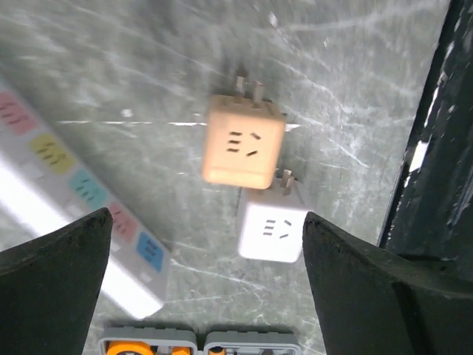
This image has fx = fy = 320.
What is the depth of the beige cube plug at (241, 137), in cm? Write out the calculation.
Real size ≈ 5.4 cm
Edges: (207, 134), (281, 142)
Apparent size = √((281 - 207)² + (142 - 134)²) = 74 px
Depth = focal length × real size / apparent size = 320 × 5.4 / 74 = 23.4 cm
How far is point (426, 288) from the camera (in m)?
0.064
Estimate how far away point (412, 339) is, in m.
0.063
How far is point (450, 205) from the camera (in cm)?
31.9
